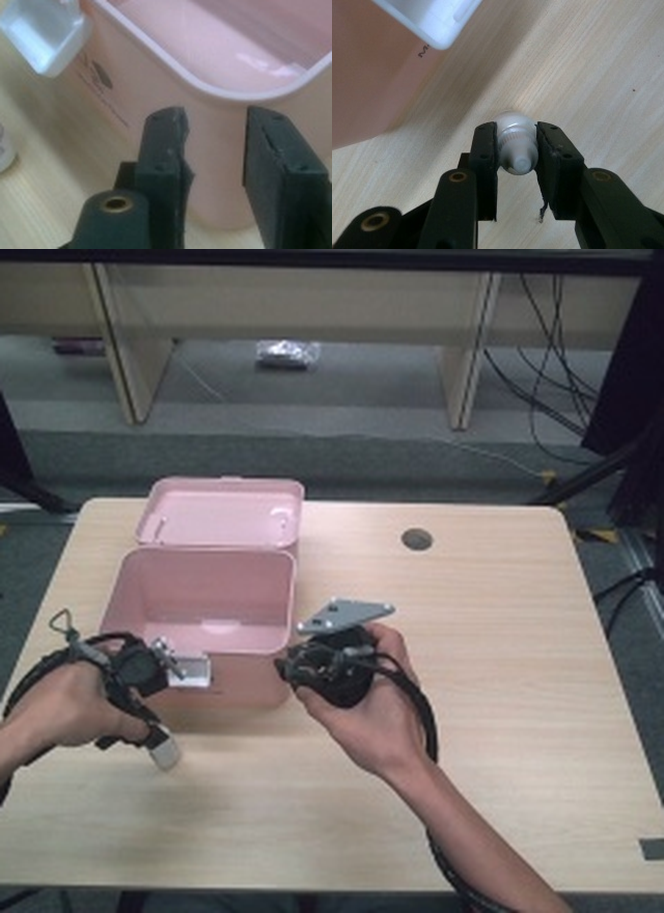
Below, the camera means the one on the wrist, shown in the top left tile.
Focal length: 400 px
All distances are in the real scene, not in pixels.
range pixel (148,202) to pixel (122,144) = 7.5 inches
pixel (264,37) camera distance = 11.9 inches
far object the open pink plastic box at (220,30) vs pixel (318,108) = the open pink plastic box at (220,30)
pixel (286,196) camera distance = 2.8 inches
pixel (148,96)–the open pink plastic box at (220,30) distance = 6.6 inches
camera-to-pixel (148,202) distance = 2.8 inches
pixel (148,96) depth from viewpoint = 6.5 inches
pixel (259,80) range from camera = 11.1 inches
